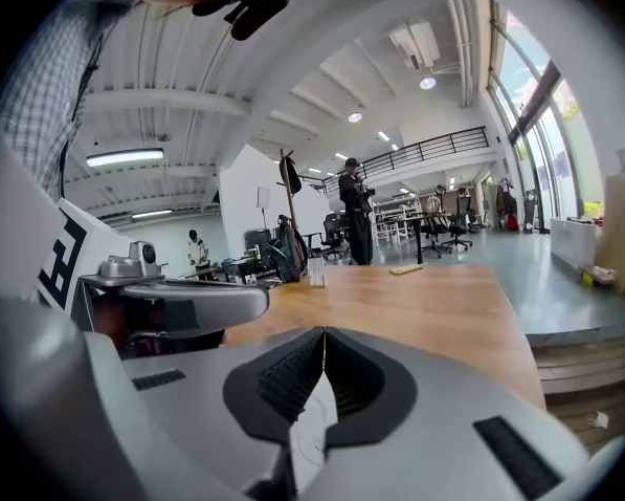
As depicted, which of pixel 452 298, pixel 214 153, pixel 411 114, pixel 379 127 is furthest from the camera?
pixel 379 127

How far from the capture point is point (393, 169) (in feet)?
16.153

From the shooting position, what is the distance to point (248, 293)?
110 millimetres

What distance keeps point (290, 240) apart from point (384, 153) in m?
6.128

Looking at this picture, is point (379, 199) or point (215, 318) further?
point (379, 199)

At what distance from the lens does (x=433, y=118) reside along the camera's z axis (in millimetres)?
3260

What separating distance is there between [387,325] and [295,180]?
1.174m

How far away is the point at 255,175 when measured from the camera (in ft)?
11.175

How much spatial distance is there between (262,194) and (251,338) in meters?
2.798

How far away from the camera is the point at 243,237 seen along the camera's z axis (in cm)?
309.8

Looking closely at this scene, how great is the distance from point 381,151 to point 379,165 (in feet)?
1.777

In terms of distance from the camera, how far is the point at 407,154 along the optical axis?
4.456 meters

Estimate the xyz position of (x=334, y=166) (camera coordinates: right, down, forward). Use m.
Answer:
(0.904, -3.612, 6.223)

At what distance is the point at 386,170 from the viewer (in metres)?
5.119

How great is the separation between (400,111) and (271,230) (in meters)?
5.564

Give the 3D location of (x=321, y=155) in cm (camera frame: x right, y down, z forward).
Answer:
(33.2, -376.0, 569.2)

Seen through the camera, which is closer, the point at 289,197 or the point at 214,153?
the point at 289,197

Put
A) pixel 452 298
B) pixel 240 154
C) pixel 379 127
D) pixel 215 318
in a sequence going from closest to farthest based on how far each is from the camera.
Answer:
pixel 215 318, pixel 452 298, pixel 240 154, pixel 379 127

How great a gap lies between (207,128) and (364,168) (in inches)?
220.77

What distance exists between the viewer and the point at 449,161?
3512 mm

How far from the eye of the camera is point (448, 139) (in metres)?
3.226

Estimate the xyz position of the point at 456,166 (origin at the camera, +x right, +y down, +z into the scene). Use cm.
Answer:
(440.5, -262.6, 338.2)

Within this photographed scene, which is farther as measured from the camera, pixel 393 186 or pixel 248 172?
pixel 393 186
